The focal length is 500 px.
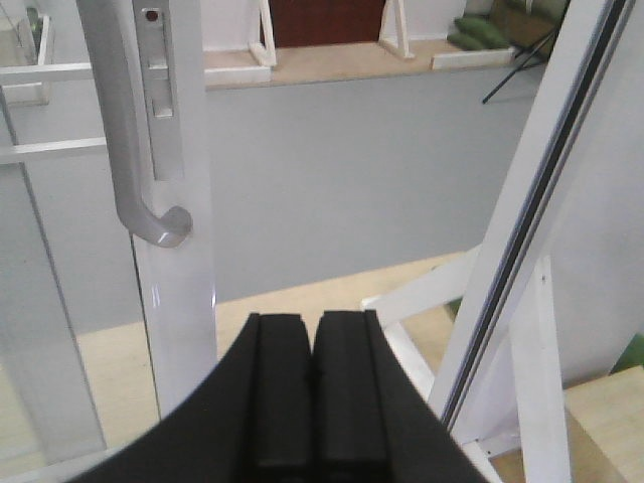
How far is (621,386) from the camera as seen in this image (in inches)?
40.17

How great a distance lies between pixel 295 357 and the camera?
9.5 cm

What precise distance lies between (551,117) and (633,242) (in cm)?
34.3

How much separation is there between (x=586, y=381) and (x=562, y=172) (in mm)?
670

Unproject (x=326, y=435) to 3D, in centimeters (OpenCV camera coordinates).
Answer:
(0.3, 3.3, 7.6)

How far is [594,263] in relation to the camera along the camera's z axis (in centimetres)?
84.6

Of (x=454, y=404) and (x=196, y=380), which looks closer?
(x=196, y=380)

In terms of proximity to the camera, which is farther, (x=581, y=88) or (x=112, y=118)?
(x=581, y=88)

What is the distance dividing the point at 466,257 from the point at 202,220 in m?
0.610

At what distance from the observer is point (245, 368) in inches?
3.56

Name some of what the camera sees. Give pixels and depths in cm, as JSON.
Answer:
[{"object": "handle", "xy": [126, 151], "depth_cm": 39.9}]

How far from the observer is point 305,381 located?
8.9 cm

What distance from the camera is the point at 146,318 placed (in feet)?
1.905

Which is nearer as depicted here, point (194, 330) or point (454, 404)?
point (194, 330)

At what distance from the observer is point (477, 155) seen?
7.444 ft

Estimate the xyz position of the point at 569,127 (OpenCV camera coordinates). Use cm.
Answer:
(33.5, -11.6, 64.0)

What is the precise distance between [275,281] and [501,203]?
916 millimetres

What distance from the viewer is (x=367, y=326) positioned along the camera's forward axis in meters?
0.103
